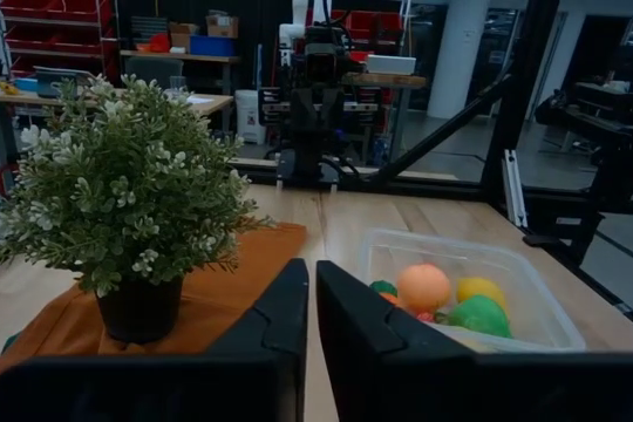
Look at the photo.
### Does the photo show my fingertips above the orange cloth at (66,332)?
yes

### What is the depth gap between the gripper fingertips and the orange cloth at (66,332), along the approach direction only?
around 7.3 inches

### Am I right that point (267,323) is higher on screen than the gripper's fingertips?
no

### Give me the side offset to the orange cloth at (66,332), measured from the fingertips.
8.0 inches left

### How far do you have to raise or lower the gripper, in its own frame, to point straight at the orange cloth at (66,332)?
6.3 inches down

